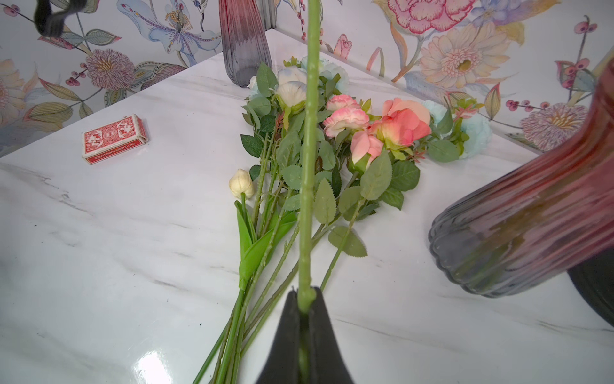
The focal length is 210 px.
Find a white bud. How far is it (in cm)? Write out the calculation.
Pixel: (241, 186)
Edges: (235, 173), (248, 198)
Size in the image = √((248 - 235)² + (198 - 173)²) = 28 px
Actual size ≈ 3.9 cm
Distance from the camera = focal length · actual size / size in the image = 210 · 3.9 / 28 = 29.2 cm
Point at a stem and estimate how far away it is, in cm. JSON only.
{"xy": [361, 202], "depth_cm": 25.7}
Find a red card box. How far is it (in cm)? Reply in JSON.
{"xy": [112, 139], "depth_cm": 37.9}
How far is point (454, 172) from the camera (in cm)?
34.9
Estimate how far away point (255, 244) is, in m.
0.25
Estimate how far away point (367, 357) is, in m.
0.23
